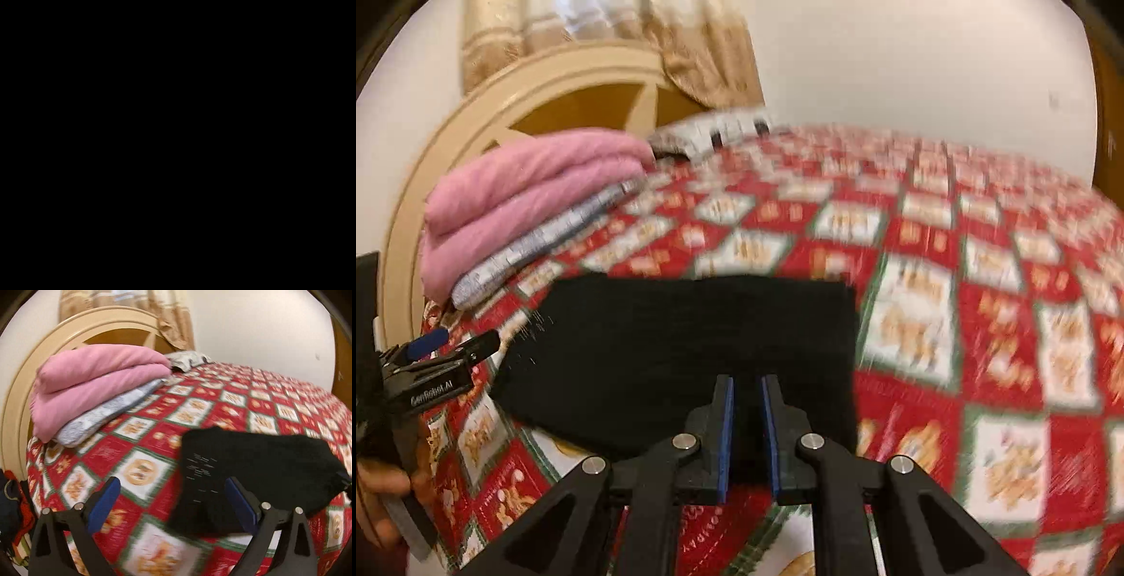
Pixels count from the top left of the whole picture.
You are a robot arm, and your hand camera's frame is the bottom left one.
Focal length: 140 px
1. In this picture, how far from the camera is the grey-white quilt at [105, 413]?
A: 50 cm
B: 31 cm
B
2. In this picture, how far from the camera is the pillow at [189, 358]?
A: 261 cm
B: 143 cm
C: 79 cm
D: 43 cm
C
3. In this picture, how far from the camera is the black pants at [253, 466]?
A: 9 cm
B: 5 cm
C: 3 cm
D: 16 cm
D
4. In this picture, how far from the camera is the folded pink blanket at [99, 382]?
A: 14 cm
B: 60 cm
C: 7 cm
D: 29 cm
D
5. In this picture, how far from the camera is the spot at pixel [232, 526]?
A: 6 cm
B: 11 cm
B
